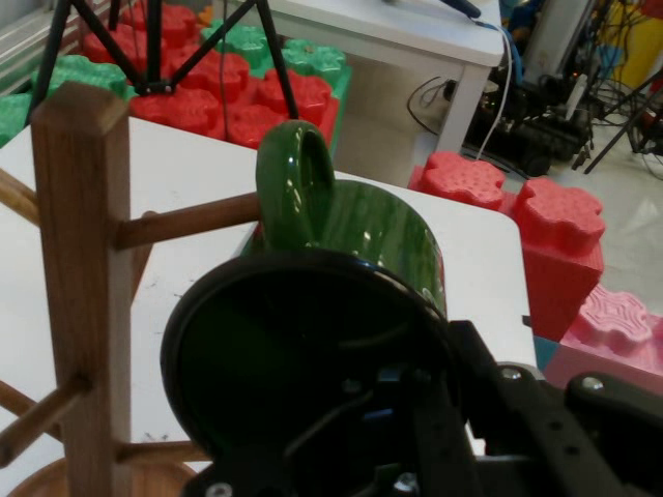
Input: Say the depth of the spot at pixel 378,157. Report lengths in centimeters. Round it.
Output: about 200 centimeters
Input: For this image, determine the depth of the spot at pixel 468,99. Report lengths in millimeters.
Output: about 1290 millimeters
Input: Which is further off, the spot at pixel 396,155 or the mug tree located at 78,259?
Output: the spot at pixel 396,155
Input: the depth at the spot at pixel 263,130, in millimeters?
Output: about 964 millimeters
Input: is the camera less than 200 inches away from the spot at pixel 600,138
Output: yes
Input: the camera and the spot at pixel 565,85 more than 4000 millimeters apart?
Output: no
